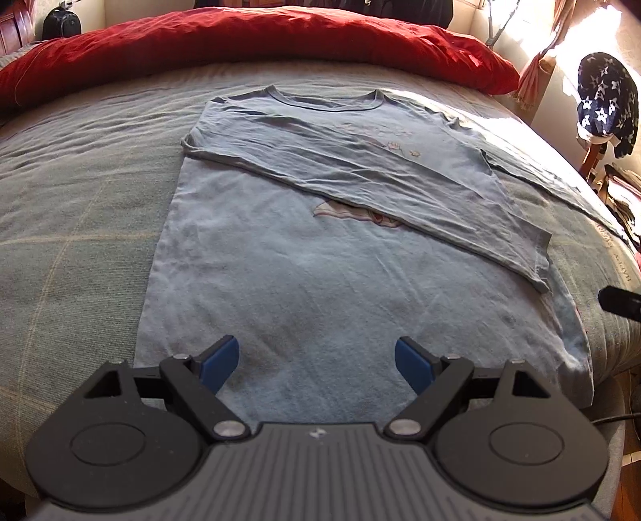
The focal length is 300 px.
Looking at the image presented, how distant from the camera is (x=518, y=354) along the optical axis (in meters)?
0.18

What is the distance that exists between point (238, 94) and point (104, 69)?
483mm

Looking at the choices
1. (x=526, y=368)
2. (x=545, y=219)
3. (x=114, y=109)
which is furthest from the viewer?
(x=114, y=109)

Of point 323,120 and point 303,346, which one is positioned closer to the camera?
point 303,346

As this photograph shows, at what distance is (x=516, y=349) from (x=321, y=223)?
0.18 metres

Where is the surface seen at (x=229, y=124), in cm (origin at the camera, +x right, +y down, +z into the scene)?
(-10.7, -17.9, 32.4)

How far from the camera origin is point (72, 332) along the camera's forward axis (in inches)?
5.83

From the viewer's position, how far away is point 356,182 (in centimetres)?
27.3

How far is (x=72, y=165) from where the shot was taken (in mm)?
269

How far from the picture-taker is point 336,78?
531mm

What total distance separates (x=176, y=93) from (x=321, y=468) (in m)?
0.60

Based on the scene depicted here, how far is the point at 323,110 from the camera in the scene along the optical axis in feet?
1.28

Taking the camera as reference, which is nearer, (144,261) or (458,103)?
(144,261)

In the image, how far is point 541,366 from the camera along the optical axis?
0.588 ft

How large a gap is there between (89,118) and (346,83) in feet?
1.67

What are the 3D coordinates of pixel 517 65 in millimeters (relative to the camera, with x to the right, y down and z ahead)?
(1484, -1518, 1438)

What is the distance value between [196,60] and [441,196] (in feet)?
2.20

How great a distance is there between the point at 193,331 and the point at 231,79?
55.0cm

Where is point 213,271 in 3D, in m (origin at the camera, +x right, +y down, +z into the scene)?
(-0.070, 0.000, 0.192)

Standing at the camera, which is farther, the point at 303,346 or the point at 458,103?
the point at 458,103

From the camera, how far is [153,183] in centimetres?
25.2

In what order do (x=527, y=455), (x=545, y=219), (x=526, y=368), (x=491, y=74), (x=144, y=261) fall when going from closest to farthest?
1. (x=527, y=455)
2. (x=526, y=368)
3. (x=144, y=261)
4. (x=545, y=219)
5. (x=491, y=74)

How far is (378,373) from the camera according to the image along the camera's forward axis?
167 mm
